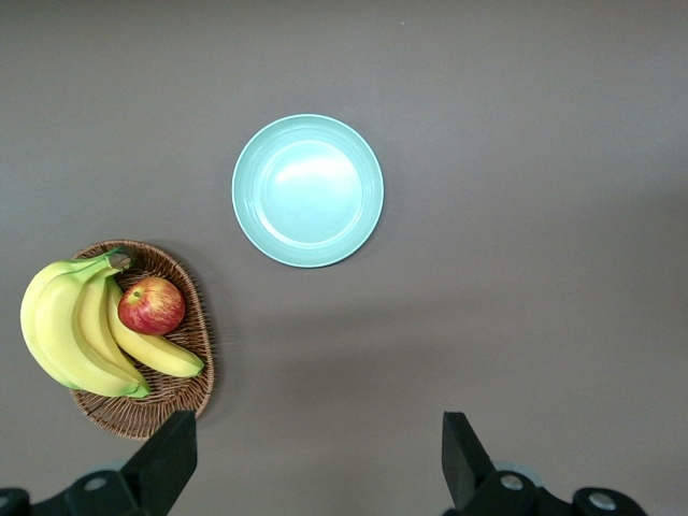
* **depth reading for the brown wicker basket at 162,399:** 0.59 metres
* **pixel 47,235 depth (from camera):** 0.58 metres
* **pixel 167,96 observed depth:** 0.56 metres
* **depth reading for pixel 415,373:** 0.59 metres
* **point-to-point distance pixel 82,488–the pale mint plate at 309,190:** 0.49 metres
* **more distant of pixel 82,488 / the pale mint plate at 309,190:** the pale mint plate at 309,190
